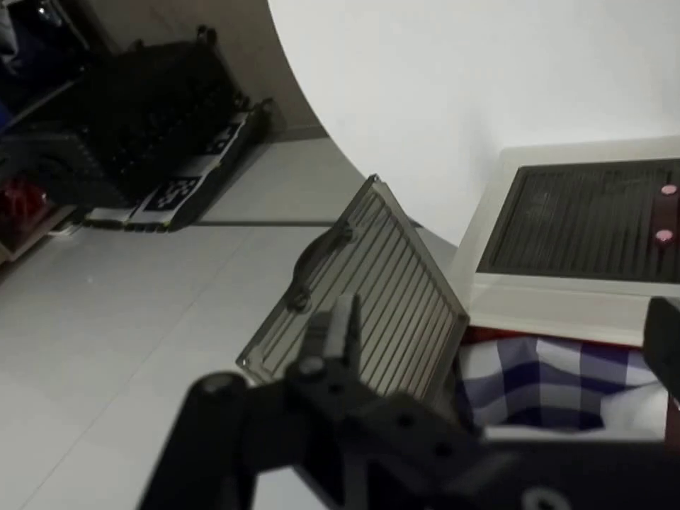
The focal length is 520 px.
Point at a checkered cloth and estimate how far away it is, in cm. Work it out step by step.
Position in the image: (535, 381)
Opposite edges: (458, 379), (635, 387)
Apparent size = √((635 − 458)² + (387 − 379)²) = 177 px
Physical size ≈ 17.7 cm
Distance = focal length × physical size / apparent size = 520 × 17.7 / 177 = 52.0 cm
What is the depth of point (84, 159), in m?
1.600
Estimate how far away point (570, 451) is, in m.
0.093
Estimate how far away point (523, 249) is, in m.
0.584
